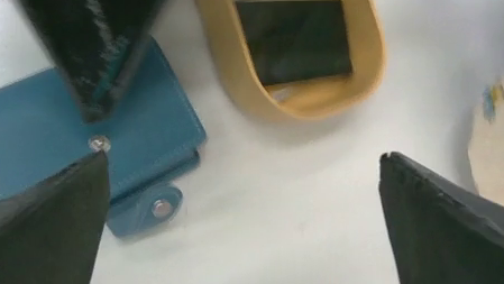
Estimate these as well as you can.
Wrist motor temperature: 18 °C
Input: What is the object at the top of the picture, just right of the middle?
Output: A tan, rounded tray holding something dark
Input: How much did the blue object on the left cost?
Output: The photo can't show its price.
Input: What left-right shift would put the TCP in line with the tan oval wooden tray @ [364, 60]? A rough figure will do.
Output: 8 cm right
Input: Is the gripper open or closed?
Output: The gripper is open, with its two dark fingers wide apart.
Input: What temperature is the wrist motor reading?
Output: 18 °C
